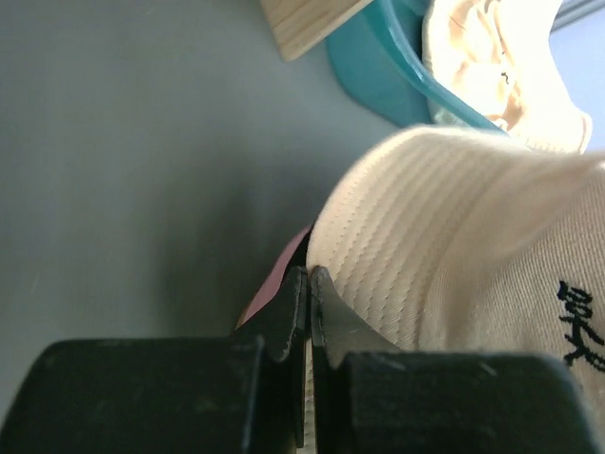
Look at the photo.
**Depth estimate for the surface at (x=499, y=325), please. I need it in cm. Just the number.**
13.5

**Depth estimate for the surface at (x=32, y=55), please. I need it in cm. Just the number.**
19.1

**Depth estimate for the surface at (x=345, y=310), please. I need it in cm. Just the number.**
9.8

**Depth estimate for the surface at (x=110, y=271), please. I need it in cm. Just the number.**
19.9

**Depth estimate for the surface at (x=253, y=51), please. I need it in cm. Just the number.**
28.5

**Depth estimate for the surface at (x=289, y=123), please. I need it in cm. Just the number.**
29.7

